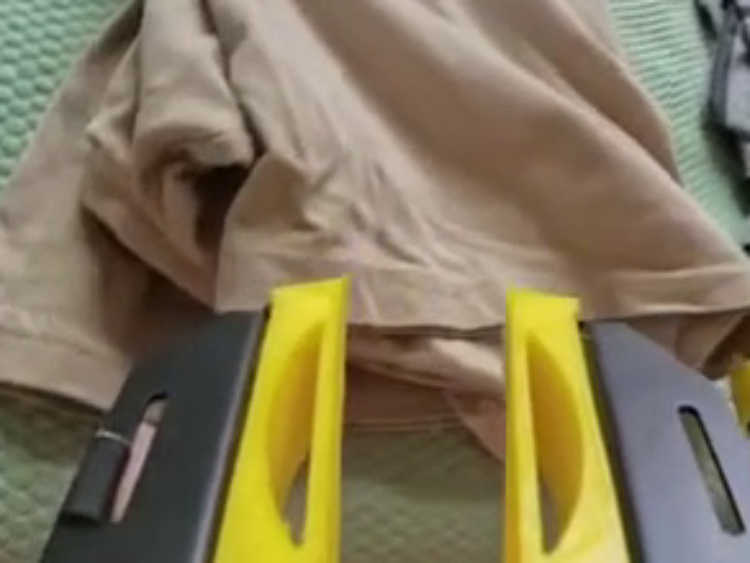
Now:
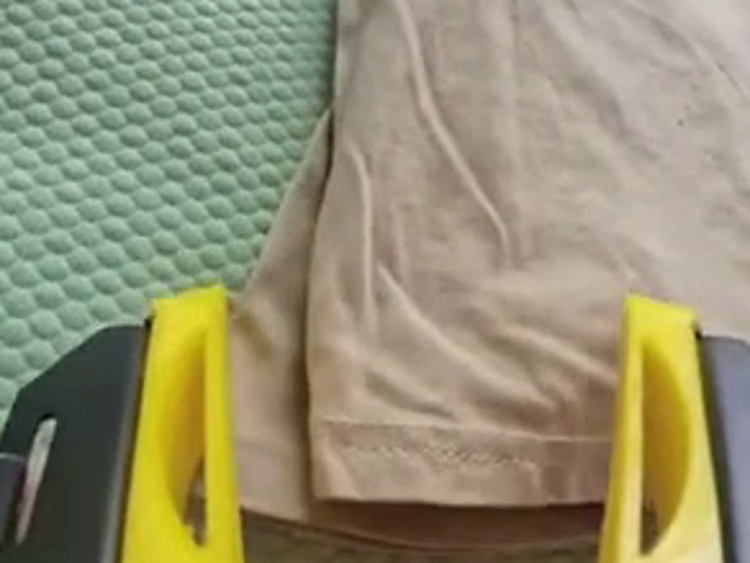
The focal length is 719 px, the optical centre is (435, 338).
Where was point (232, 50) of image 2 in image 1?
[39, 61]
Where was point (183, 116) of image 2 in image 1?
out of view
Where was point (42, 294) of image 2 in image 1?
out of view
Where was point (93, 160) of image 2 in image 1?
out of view
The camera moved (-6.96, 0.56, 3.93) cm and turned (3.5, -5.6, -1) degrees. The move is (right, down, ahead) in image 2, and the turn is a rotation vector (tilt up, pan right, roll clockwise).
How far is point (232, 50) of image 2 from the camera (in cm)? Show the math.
Same point in image 1: (39, 61)
Lens distortion: too large to triangulate
Depth ≈ 27.3 cm
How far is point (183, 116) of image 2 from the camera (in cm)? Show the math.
Same point in image 1: out of view, so can't triangulate
Depth ≈ 25.6 cm
